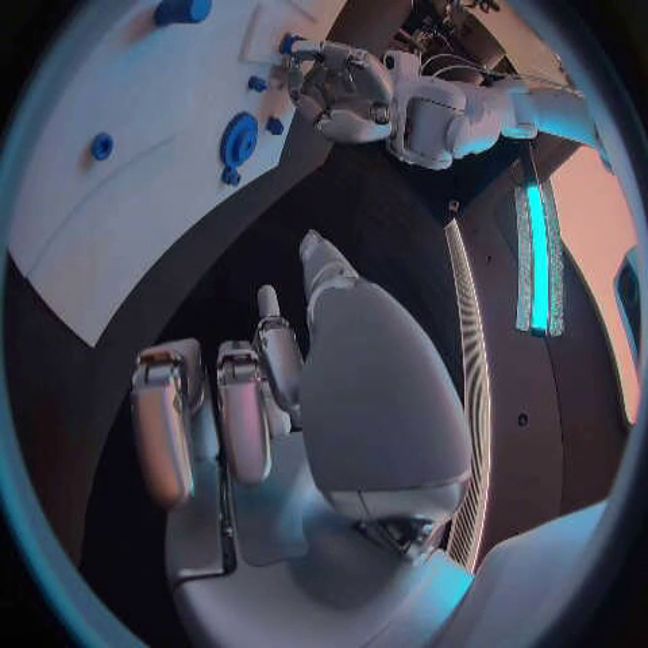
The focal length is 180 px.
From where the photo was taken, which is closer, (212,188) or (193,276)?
(212,188)

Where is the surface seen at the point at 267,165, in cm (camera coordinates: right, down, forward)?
(-10.0, -24.5, 29.0)

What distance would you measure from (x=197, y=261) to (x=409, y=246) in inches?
62.72

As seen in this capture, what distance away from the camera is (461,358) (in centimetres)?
129.9

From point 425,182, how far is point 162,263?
299.6 centimetres

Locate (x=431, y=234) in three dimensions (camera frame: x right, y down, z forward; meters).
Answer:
(1.323, -0.857, 1.813)

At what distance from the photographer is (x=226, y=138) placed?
0.487ft

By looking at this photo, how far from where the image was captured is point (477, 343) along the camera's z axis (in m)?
1.187

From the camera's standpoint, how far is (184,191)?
0.146 m

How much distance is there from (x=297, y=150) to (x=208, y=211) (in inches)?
11.31

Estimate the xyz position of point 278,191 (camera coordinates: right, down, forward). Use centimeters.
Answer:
(-11.2, -29.0, 43.4)

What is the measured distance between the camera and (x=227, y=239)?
327 mm

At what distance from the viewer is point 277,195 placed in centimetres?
43.4

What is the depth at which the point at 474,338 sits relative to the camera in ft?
4.024

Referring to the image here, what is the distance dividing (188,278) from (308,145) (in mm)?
411

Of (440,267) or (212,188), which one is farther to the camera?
(440,267)

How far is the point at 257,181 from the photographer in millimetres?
298

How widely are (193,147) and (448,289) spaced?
2042mm

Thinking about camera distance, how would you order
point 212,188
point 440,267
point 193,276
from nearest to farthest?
point 212,188 < point 193,276 < point 440,267

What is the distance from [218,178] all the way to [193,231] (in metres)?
0.069

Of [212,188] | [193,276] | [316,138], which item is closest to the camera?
[212,188]

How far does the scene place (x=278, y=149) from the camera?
0.283 metres
